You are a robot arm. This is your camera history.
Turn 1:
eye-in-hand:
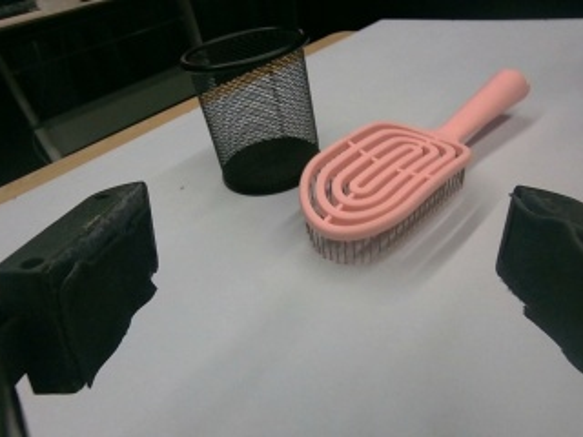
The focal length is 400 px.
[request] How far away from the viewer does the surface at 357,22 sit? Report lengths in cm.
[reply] 144.0 centimetres
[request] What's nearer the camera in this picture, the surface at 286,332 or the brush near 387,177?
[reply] the surface at 286,332
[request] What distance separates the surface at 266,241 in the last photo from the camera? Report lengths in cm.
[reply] 25.9 centimetres
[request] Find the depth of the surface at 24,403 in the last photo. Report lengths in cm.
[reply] 19.4 centimetres
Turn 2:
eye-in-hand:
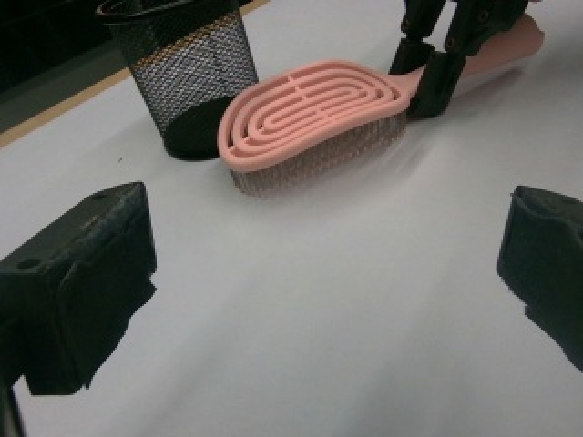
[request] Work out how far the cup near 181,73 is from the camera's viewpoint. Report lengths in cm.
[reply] 24.2 centimetres
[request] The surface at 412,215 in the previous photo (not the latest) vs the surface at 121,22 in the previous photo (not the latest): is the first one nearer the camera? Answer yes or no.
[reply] yes
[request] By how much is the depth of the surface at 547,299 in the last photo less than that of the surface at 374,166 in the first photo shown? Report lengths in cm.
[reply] 16.2 centimetres
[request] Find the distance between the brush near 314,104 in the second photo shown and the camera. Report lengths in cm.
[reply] 23.6 centimetres
